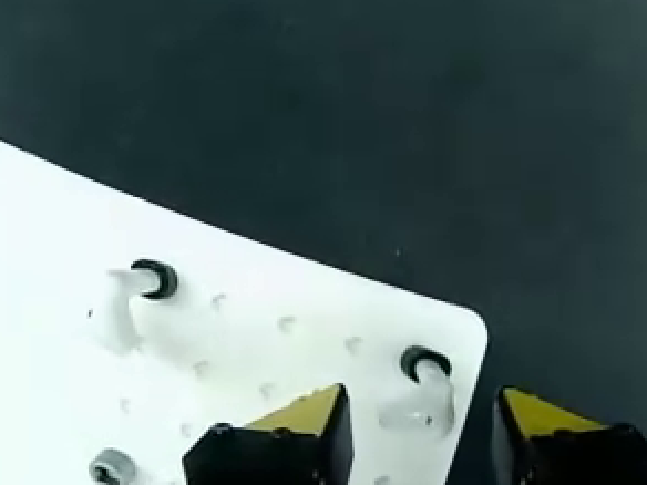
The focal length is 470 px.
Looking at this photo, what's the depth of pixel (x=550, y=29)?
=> 158 millimetres.
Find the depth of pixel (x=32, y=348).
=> 126 millimetres.
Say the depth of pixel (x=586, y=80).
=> 157 millimetres.
